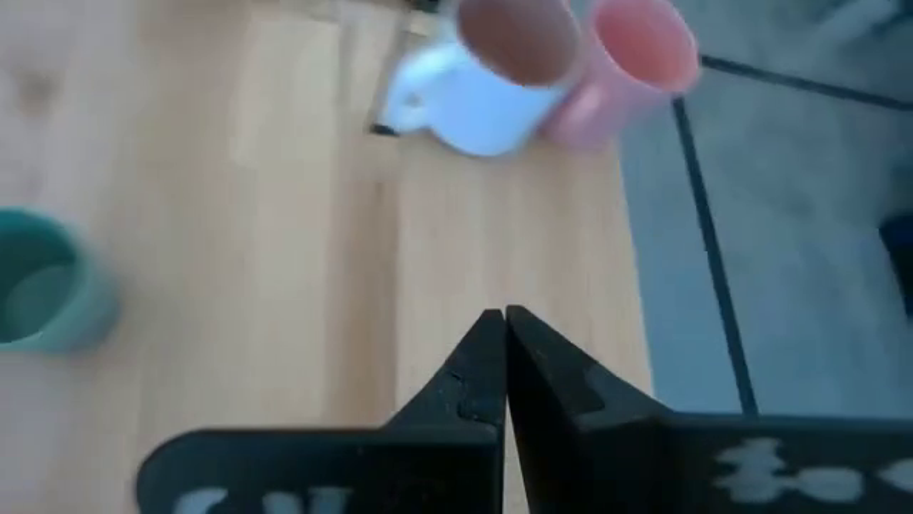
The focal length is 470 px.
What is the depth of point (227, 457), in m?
0.036
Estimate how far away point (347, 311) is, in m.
0.436
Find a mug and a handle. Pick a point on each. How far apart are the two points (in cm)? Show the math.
Mug: pixel (480, 86), depth ≈ 27.7 cm
Handle: pixel (420, 70), depth ≈ 27.4 cm
Gap across the image ≈ 3.6 cm
Depth gap = 27.7 - 27.4 = 0.3 cm
Total distance = √(gap across the image² + depth gap²) = √(3.6² + 0.3²) = 3.6 cm
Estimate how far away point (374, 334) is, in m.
0.438
